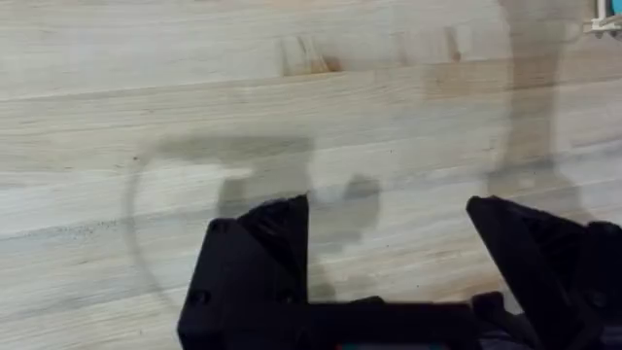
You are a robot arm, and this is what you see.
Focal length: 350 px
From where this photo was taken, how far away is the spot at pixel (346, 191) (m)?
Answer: 0.443
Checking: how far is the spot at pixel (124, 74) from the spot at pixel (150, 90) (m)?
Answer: 0.031
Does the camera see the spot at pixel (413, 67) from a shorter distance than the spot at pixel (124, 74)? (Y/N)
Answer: N
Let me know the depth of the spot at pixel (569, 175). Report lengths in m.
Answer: 0.508
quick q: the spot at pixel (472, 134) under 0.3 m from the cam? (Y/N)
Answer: N
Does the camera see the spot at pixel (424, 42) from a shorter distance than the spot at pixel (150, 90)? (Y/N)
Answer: N
